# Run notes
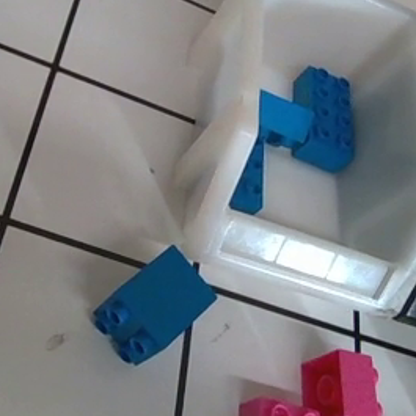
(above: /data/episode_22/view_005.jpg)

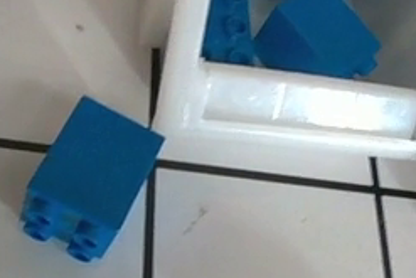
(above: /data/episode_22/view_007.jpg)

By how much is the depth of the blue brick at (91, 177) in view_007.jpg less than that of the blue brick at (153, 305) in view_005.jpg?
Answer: 5.4 centimetres
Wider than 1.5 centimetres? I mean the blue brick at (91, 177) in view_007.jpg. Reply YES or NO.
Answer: YES
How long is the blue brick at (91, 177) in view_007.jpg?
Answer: Roughly 4.7 centimetres
